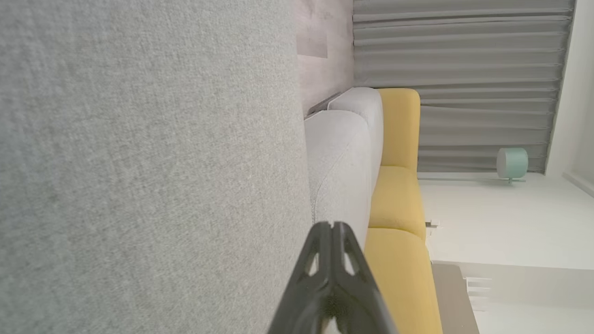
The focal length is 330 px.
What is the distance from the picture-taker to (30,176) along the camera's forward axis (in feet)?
0.356

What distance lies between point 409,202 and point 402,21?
213.4 cm

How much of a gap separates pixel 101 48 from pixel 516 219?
2870 mm

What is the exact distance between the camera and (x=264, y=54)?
27.5 cm

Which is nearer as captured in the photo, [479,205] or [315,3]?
[315,3]

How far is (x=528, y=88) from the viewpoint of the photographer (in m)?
3.152

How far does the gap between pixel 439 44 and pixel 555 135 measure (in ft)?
4.821

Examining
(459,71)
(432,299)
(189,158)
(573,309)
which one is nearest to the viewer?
(189,158)

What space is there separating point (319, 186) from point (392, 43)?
10.336ft

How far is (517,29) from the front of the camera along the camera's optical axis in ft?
10.040

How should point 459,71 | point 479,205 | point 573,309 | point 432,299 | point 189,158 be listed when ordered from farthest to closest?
point 459,71, point 479,205, point 573,309, point 432,299, point 189,158

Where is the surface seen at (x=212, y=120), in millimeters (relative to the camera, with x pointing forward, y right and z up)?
(197, -47, 26)

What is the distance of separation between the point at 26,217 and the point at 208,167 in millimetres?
94

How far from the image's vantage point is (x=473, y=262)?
187.4 centimetres

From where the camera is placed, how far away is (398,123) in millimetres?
2743

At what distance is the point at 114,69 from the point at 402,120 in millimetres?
2780

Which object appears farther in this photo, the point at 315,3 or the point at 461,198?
the point at 461,198

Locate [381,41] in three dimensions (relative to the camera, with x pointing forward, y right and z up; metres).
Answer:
(3.446, 0.851, 1.260)

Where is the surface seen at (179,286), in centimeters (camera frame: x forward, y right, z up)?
(16.6, -5.9, -6.0)

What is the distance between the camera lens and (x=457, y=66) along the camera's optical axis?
3302 millimetres

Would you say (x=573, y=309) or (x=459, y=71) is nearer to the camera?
(x=573, y=309)

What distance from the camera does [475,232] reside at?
7.310ft

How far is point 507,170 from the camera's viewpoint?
2914 mm
